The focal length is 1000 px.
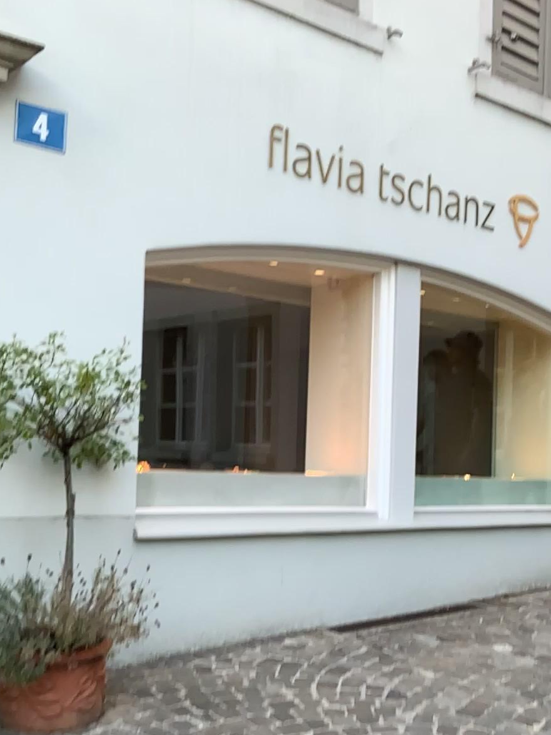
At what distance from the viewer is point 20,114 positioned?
12.9 ft

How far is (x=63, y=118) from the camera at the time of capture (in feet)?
13.2

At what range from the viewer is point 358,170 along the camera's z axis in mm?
4999

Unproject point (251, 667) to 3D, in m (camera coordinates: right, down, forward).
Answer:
(-0.10, 1.23, 4.08)

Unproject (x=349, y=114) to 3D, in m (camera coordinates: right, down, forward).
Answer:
(0.37, -1.25, 5.01)

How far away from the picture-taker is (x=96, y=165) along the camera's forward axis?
4.11 metres

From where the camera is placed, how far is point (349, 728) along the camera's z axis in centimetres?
342

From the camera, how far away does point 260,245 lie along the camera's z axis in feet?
15.0

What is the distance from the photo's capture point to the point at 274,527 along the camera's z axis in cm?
464

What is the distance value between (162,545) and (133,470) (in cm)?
43

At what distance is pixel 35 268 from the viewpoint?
3.92m

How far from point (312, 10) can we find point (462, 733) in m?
3.38

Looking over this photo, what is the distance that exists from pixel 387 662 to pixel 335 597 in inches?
27.0

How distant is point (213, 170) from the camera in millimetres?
4487

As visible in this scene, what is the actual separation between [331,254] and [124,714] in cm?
232

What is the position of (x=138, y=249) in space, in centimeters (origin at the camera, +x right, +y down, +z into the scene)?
(-56, -48, 420)
